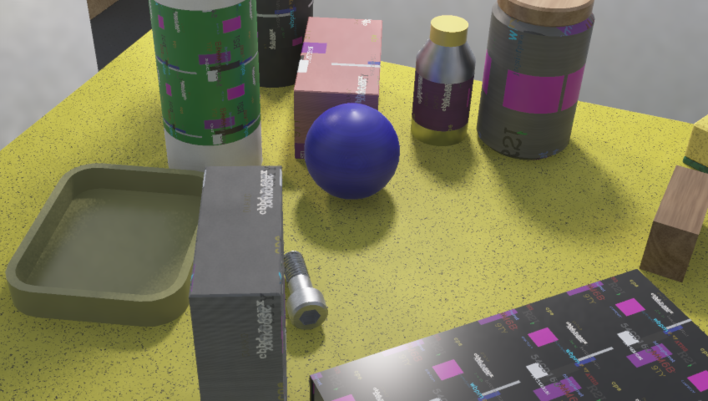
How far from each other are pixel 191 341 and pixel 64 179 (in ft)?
0.594

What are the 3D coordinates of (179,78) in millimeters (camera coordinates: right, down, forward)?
(-126, -87, 639)

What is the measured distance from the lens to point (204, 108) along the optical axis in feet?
2.130

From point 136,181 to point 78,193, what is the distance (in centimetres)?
4.5

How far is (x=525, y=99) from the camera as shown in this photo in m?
0.698

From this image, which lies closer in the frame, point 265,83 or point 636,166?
point 636,166

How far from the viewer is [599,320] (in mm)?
555

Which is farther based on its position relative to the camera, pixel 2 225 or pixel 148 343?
pixel 2 225

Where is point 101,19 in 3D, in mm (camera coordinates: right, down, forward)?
(-670, -480, 2357)

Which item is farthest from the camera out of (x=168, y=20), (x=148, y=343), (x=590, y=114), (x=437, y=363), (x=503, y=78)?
(x=590, y=114)

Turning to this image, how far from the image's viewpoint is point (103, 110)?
78.0cm

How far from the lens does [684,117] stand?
1.159m

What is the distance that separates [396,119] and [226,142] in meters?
0.177

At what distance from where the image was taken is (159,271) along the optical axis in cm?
61.0

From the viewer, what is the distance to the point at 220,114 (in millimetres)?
655

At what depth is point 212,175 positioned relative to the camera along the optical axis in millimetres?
430

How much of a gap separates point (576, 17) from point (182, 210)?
328 millimetres
